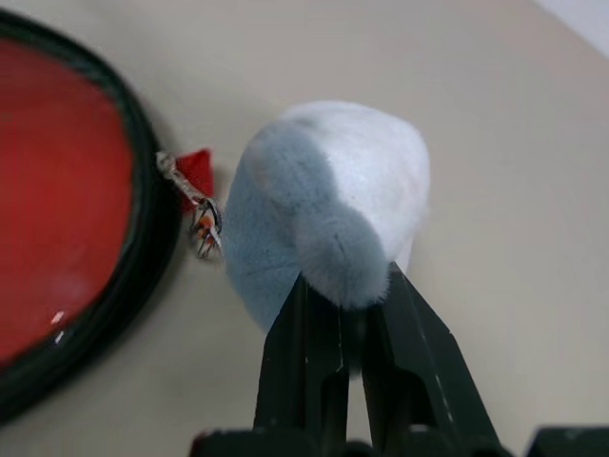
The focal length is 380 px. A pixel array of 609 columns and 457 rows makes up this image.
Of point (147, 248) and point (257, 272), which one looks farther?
point (147, 248)

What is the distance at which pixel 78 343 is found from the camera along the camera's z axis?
14.3 centimetres

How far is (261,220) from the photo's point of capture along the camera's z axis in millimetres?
94

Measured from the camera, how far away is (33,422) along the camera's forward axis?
5.23 inches

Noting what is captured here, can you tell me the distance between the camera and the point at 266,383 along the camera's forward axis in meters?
0.063

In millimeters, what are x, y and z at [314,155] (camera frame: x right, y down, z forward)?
(3, -15, 77)

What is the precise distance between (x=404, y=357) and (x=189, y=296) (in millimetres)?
120

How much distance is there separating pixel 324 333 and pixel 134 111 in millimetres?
165

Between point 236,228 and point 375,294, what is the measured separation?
5.3cm

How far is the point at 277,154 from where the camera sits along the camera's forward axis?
79 millimetres

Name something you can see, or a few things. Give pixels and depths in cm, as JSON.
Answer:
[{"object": "pale blue-and-white fuzzy ball", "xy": [324, 214], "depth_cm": 7.1}, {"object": "small metal clip", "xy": [203, 228], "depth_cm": 17.6}]

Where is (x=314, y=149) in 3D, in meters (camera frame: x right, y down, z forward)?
(0.003, -0.016, 0.078)

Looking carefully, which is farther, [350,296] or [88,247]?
[88,247]

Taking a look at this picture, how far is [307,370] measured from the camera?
2.42 inches

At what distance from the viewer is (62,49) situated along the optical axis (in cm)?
18.7

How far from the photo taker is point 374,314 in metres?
0.068

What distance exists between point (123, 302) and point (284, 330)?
112 mm

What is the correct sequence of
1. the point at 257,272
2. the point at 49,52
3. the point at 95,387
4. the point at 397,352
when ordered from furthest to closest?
the point at 49,52, the point at 95,387, the point at 257,272, the point at 397,352
